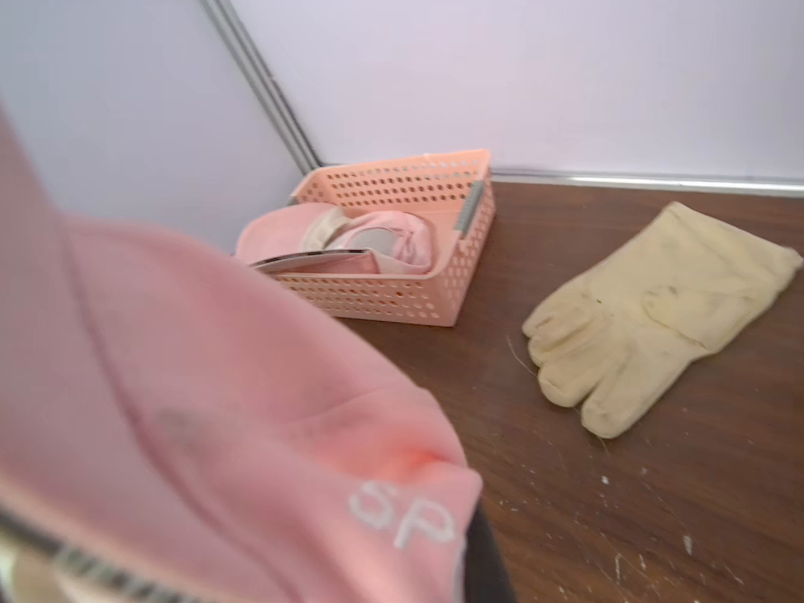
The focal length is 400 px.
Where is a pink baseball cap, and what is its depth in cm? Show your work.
Location: (306, 237)
Edge pixels: (241, 235), (432, 239)
Apparent span = sqrt((432 - 241)^2 + (239 - 235)^2) = 191 px
True span: about 24.6 cm
Depth = focal length * true span / apparent span = 400 * 24.6 / 191 = 51.5 cm
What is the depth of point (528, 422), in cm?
34.1
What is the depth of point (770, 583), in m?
0.23
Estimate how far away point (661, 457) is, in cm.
29.3
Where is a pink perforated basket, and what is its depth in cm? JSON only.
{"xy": [437, 187], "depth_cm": 55.4}
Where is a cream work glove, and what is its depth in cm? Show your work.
Location: (655, 309)
Edge pixels: (611, 254), (699, 357)
Apparent span = sqrt((699 - 611)^2 + (357 - 254)^2) = 135 px
True span: about 12.4 cm
Depth = focal length * true span / apparent span = 400 * 12.4 / 135 = 36.7 cm
